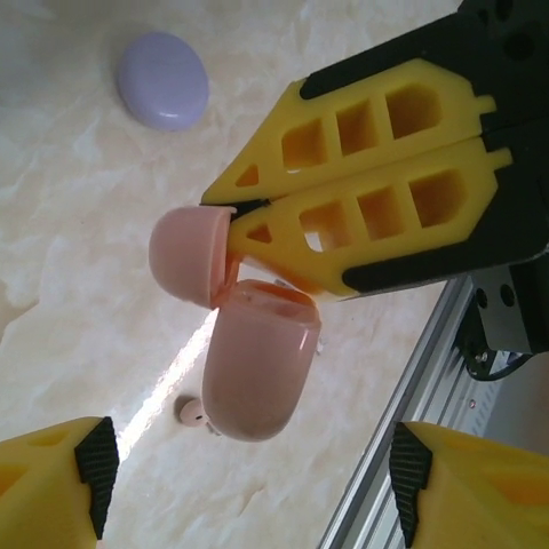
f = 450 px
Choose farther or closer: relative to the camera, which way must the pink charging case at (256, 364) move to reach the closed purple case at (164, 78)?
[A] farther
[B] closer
A
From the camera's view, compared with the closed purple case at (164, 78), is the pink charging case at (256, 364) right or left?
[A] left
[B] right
B
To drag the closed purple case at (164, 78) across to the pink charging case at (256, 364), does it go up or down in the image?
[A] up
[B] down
B
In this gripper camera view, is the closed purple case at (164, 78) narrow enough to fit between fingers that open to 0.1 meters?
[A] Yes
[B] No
A
